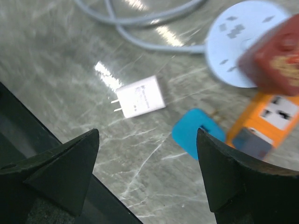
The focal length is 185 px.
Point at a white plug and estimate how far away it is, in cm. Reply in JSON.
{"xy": [140, 97], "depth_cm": 24.7}
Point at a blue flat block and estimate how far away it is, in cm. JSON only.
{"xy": [187, 129], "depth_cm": 25.4}
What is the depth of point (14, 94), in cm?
30.3
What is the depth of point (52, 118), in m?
0.300
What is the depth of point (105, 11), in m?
0.261
